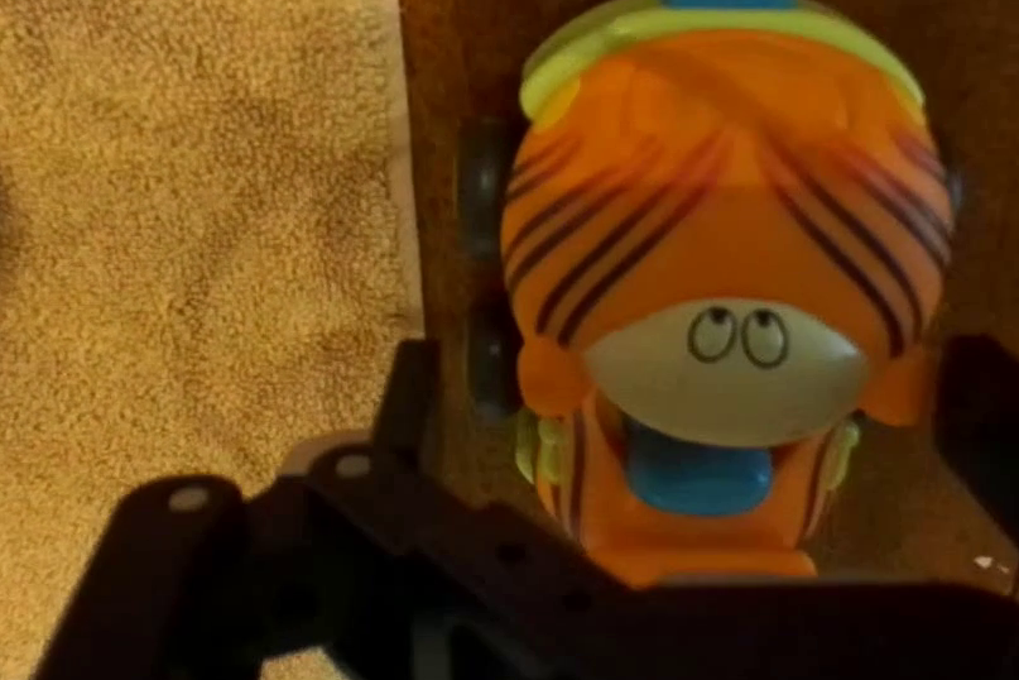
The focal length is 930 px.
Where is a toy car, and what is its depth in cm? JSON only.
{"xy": [709, 214], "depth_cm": 14.6}
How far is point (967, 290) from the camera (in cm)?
21.3
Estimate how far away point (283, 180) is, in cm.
20.0
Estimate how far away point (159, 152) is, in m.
0.196
